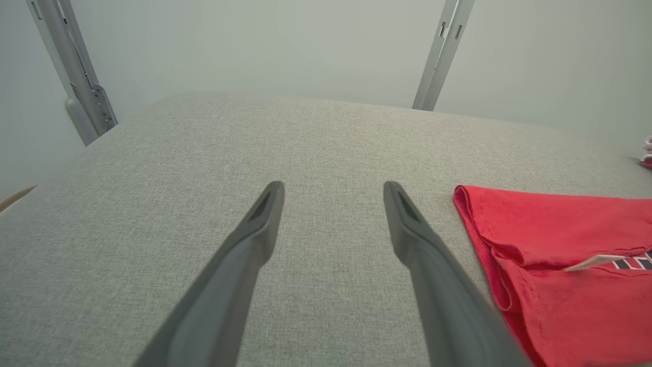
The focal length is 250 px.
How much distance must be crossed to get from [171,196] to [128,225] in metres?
0.041

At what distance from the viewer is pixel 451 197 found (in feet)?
0.856

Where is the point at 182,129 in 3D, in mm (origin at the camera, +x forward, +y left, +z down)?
(326, 190, -62)

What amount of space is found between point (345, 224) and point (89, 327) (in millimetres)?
191

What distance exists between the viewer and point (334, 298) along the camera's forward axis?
17.7 centimetres

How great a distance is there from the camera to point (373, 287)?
185 millimetres

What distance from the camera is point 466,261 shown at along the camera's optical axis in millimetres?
206

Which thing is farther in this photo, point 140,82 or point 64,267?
point 140,82

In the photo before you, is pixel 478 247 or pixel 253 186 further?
pixel 253 186

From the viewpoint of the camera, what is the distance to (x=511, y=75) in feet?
2.415

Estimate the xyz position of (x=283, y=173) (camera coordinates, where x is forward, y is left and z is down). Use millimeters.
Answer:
(265, 44, -3)

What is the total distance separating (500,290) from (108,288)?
0.939 feet

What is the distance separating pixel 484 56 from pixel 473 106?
6.15 inches

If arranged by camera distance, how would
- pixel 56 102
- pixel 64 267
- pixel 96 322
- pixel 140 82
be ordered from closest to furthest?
pixel 96 322, pixel 64 267, pixel 56 102, pixel 140 82

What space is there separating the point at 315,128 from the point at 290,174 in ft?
0.352

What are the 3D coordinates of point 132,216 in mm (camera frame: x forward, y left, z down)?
(210, 167, 36)

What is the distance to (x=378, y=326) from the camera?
167 millimetres

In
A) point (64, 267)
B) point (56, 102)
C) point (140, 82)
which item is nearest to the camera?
point (64, 267)

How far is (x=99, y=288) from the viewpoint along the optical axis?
16.4 centimetres

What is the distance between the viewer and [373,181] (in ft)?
0.879

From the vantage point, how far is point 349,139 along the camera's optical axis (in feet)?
1.090

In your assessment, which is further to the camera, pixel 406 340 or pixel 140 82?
pixel 140 82

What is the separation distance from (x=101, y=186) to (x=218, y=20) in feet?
1.906
